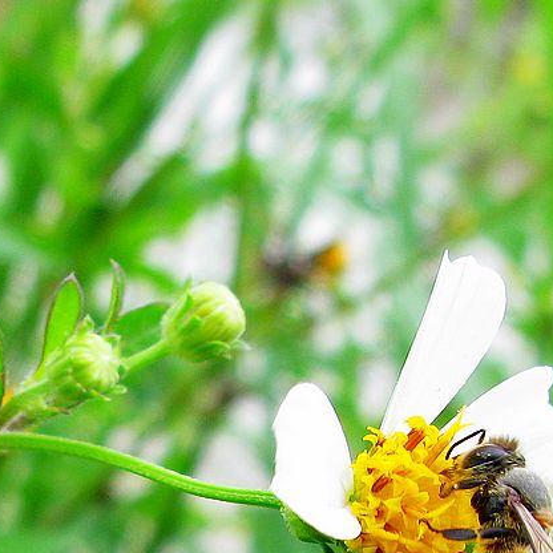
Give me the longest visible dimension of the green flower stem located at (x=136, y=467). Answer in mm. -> I'd put the green flower stem located at (x=136, y=467) at 12 millimetres.
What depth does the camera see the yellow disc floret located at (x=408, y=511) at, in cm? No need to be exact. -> Looks like 9 centimetres.
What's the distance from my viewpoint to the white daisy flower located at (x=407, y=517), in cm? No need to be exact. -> Roughly 9 centimetres.
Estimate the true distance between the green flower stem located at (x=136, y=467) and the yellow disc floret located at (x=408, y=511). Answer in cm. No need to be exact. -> Just about 2 centimetres.
